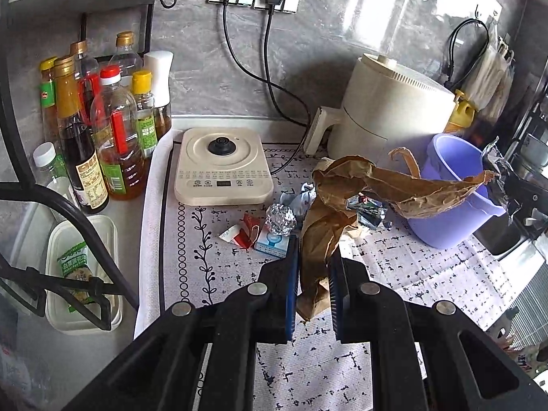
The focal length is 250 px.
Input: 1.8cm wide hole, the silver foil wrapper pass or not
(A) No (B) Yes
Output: (A)
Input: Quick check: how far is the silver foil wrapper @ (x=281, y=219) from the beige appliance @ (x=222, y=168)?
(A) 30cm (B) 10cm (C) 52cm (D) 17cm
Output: (D)
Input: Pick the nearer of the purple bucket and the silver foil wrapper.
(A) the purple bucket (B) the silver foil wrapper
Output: (B)
